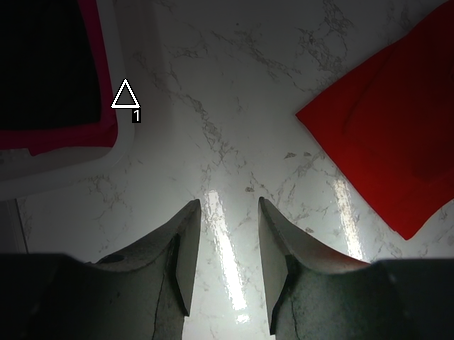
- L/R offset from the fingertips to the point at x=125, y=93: 88 millimetres left
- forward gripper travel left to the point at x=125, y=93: 121 millimetres
